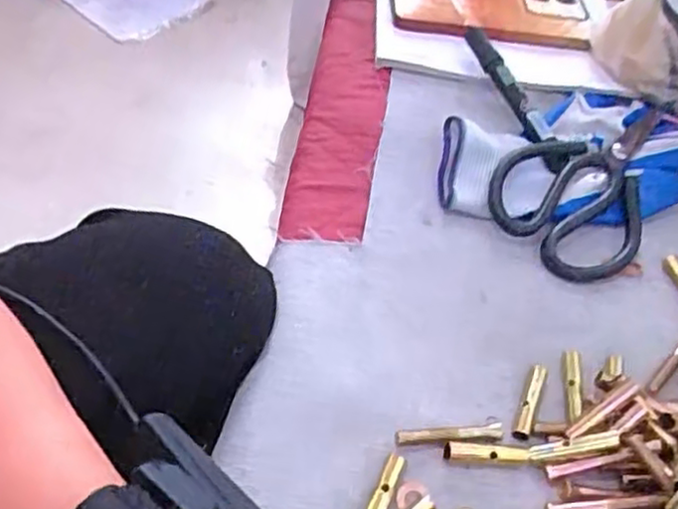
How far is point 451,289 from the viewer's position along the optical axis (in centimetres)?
42.0

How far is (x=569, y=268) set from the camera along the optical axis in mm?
434

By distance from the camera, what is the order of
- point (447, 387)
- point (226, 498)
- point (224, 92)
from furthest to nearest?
point (224, 92) > point (447, 387) > point (226, 498)

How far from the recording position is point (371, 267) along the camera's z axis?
42.1cm

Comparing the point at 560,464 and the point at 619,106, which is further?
the point at 619,106

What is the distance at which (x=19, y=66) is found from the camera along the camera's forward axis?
106.0 centimetres

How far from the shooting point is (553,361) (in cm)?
39.6

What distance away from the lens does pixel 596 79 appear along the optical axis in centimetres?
52.3

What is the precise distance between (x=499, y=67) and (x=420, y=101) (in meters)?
0.06

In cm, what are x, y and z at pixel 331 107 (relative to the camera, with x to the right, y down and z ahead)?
(-0.5, -9.9, 49.4)

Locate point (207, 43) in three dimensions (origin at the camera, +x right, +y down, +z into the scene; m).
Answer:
(-0.206, -0.329, 1.144)

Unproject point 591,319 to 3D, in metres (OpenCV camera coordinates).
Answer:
(0.144, 0.037, 0.414)

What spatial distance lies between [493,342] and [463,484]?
0.293ft

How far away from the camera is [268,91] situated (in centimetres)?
108.5

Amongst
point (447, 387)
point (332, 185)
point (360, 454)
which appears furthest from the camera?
point (332, 185)

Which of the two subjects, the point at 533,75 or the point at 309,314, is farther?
the point at 533,75

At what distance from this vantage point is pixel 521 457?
351 mm

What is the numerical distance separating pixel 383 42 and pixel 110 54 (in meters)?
0.70

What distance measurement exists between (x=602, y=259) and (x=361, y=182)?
0.15 meters

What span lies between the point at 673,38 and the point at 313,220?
0.29m

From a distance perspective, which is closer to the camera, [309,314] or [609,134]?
[309,314]

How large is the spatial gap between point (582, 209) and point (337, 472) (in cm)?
23.4

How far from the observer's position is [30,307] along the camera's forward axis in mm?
327
